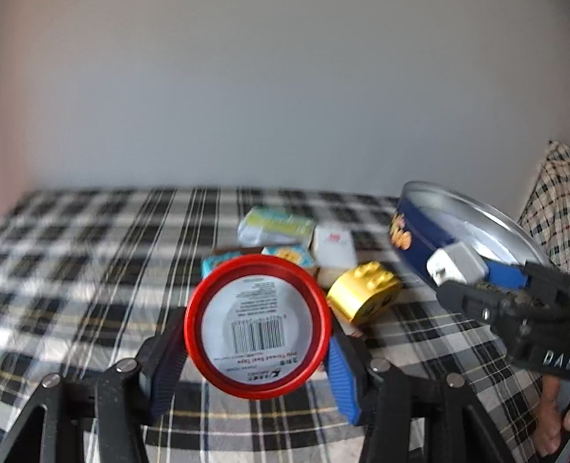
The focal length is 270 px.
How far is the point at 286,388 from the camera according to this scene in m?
0.09

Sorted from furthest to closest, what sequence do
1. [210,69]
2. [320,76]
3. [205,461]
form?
[320,76] > [210,69] > [205,461]

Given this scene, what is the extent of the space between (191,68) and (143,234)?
0.847ft

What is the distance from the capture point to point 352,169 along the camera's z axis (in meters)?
0.47

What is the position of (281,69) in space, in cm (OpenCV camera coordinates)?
(0.2, -25.0, 36.3)

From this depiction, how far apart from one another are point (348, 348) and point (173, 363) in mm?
62

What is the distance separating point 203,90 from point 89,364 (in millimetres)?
382

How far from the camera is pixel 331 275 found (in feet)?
0.78

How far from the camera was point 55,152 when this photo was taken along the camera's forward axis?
0.33m

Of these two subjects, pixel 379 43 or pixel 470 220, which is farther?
pixel 470 220

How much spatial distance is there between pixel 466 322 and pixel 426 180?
1.197ft

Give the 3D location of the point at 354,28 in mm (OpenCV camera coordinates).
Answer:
(125, -333, 340)

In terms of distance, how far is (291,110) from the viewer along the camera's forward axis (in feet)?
1.31

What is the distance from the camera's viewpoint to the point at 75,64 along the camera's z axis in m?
0.27

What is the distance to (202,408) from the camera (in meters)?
0.13

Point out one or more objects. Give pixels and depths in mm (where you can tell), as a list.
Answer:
- white box (334,246): 270 mm
- blue round tin (415,248): 285 mm
- green-white packet (276,226): 289 mm
- yellow studded block (364,292): 198 mm
- plaid pillow (560,191)
- red round tape case (257,325): 94 mm

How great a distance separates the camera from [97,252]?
0.24 meters
